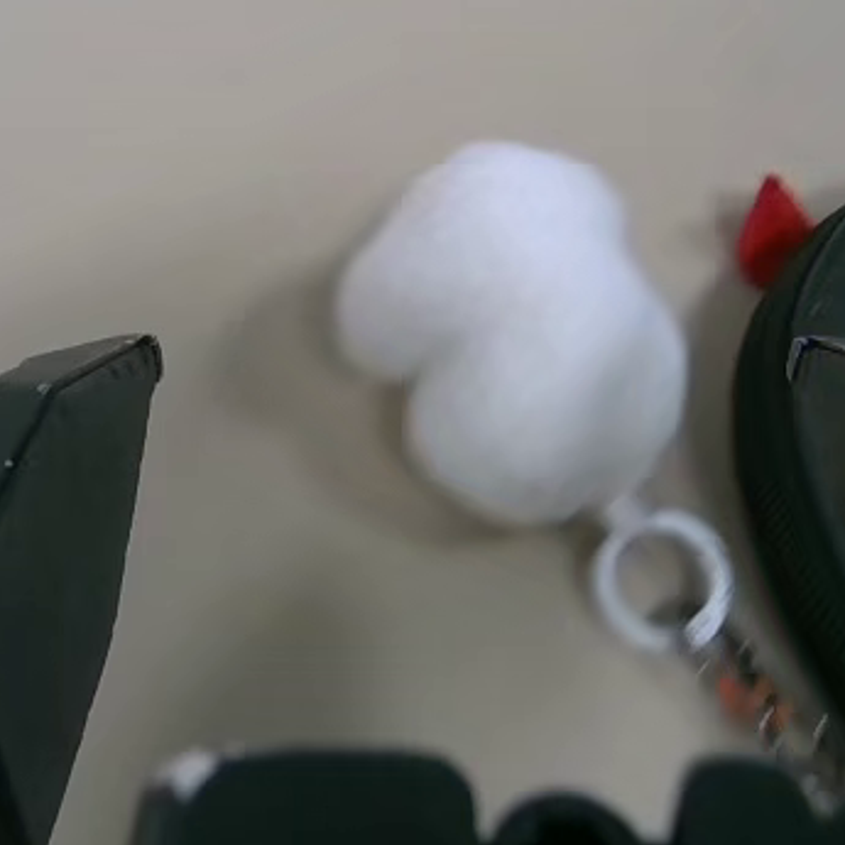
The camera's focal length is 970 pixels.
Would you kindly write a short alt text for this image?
A fluffy white keychain charm rests on a plain surface, seen from between dark gripper parts.

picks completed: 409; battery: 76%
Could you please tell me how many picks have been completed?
409 picks have been completed.

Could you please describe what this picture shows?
A soft white fluffy object with a ring and chain attached lies on a plain beige-grey surface, with a dark rounded item and a small red piece to its right and dark gripper parts around the edges.

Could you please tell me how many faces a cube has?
A cube has six faces.

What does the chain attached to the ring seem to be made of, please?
Metal, by the look of it.

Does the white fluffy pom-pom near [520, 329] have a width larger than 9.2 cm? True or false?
False

